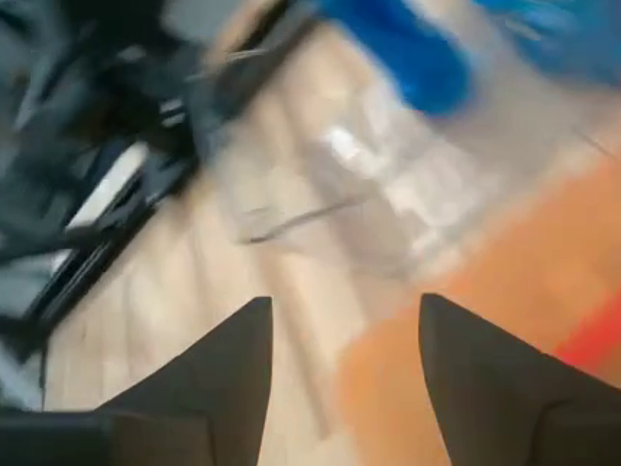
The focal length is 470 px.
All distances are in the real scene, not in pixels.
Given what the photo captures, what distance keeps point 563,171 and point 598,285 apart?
0.063 metres

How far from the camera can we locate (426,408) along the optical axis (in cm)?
25.0

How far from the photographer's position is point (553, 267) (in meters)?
0.229

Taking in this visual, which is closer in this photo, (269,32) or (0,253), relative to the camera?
(269,32)

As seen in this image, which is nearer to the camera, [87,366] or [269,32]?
[269,32]

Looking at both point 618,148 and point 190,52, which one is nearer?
point 618,148

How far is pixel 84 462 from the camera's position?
35mm

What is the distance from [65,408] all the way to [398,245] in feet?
1.559

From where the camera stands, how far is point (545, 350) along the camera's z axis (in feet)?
0.721

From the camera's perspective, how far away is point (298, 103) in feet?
1.400

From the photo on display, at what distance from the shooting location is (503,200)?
0.260 m

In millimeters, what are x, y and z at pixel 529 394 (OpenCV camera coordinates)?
(30, 22, 64)

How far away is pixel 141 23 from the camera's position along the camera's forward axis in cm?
84.1

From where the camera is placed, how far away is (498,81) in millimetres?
286

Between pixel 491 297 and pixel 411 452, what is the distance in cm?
9.2

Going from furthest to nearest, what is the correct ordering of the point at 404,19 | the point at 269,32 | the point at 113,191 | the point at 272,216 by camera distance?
the point at 113,191, the point at 269,32, the point at 272,216, the point at 404,19

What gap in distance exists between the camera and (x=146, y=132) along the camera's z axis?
48.6 cm

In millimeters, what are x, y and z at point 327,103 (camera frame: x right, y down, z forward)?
(14, -109, 396)

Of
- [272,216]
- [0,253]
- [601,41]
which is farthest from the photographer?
[0,253]

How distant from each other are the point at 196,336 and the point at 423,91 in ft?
0.912

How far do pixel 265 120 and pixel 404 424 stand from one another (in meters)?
0.306

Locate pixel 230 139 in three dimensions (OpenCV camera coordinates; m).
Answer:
(-0.083, -0.097, 0.489)

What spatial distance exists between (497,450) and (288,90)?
413 mm
